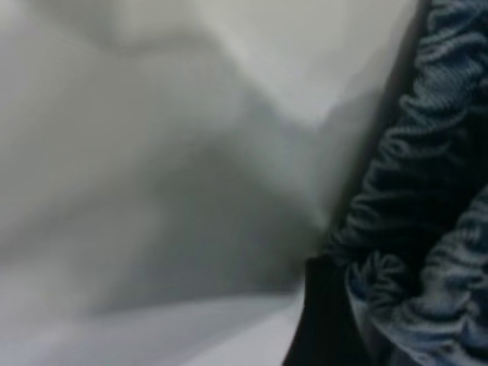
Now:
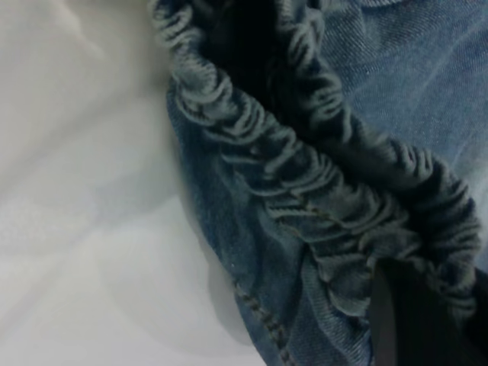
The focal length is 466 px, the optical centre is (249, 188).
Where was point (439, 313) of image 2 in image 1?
on the gripper
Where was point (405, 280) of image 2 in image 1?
on the gripper
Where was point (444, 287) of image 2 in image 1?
on the gripper
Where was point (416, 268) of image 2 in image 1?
on the gripper
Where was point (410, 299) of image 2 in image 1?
on the gripper
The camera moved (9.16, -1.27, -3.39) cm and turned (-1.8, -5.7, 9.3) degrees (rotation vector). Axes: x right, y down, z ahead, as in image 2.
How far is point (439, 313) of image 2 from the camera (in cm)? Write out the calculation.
In image 1: it moves with the camera, so can't triangulate
Depth by eye: about 10.1 cm
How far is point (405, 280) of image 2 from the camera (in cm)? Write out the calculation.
In image 1: it moves with the camera, so can't triangulate
Depth by eye: about 11.3 cm
